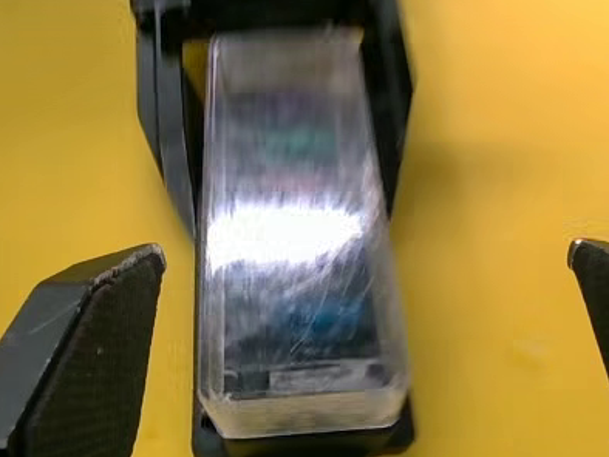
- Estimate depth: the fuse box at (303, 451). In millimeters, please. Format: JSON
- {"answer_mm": 129}
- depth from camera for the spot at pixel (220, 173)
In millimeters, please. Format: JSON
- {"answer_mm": 135}
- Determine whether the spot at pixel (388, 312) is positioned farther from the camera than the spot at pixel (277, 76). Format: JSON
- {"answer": false}
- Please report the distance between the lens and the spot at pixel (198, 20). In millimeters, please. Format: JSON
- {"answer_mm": 181}
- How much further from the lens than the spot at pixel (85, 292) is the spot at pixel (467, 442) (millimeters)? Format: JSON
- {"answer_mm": 62}
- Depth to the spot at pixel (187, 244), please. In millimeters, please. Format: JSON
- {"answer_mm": 161}
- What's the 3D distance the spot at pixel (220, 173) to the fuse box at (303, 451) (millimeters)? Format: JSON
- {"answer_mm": 62}
